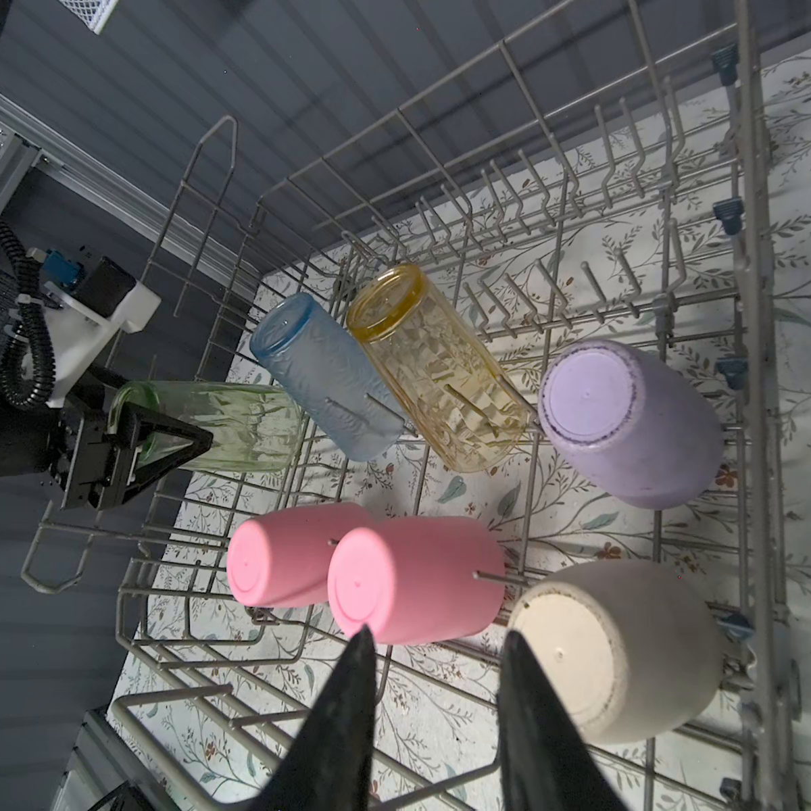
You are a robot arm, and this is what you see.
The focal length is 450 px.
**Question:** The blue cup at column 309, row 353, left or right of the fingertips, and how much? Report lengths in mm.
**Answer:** Left 108 mm.

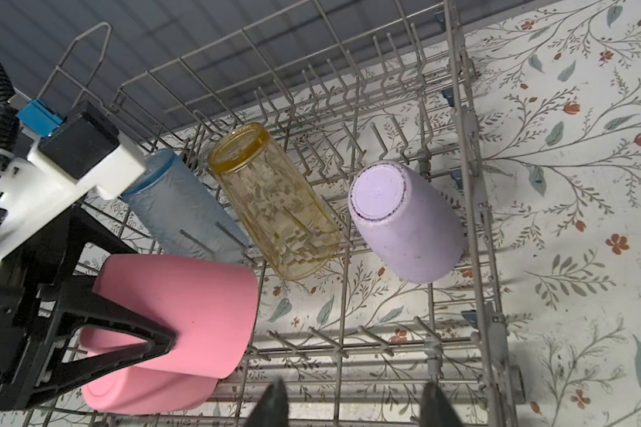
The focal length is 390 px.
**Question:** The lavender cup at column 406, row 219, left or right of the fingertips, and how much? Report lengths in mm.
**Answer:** Right 34 mm.

